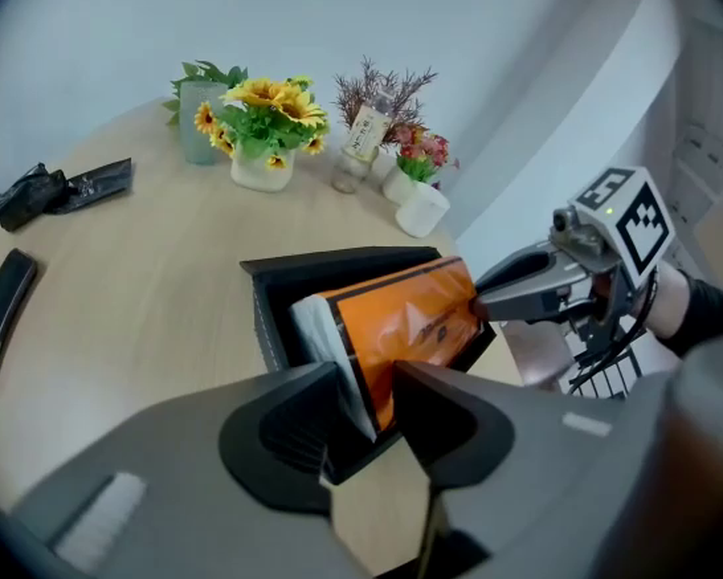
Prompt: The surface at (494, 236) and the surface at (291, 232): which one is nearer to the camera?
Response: surface at (291, 232)

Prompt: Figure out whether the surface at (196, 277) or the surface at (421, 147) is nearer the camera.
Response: surface at (196, 277)

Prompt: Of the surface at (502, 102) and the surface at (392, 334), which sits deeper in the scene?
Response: surface at (502, 102)

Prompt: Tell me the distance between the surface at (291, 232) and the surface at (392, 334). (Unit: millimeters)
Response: 232

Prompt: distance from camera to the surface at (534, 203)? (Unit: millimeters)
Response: 702

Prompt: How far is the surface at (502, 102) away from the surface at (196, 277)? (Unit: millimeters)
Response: 1162

